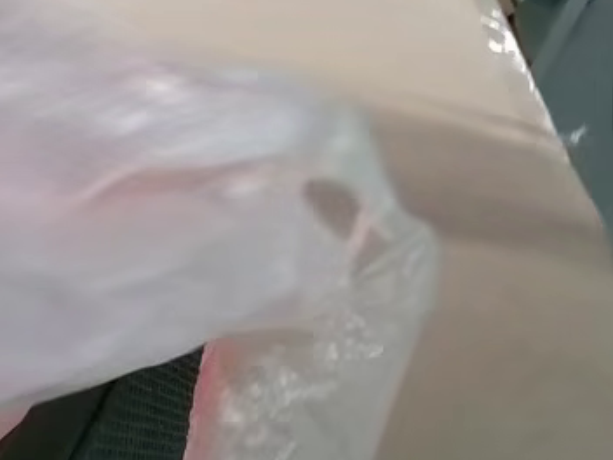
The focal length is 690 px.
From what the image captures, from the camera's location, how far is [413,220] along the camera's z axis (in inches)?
7.78

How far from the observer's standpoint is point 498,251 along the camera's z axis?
0.670 feet

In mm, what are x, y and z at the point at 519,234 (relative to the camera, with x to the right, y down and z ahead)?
(68, 1, 215)

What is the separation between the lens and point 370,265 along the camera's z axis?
167mm

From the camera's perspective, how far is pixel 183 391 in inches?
3.58

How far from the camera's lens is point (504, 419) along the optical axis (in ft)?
0.520

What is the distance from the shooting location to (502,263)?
7.89 inches

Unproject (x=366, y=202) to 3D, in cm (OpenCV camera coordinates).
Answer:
(1.7, -0.7, 18.8)

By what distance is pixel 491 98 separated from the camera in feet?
0.905

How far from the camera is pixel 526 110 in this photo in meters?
0.276

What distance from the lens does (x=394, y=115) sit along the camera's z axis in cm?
24.4

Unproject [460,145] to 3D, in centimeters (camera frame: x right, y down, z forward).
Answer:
(5.5, -3.0, 24.4)
